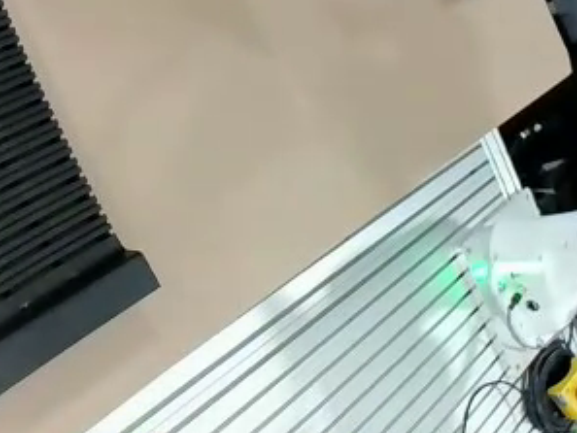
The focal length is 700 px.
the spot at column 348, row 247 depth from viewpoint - 89.6 centimeters
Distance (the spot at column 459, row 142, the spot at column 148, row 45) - 41.6 centimeters
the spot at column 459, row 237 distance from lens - 103.8 centimeters
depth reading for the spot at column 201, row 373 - 73.0 centimeters
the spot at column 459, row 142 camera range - 84.0 centimeters
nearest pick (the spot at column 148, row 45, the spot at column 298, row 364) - the spot at column 148, row 45
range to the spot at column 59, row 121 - 52.8 centimeters
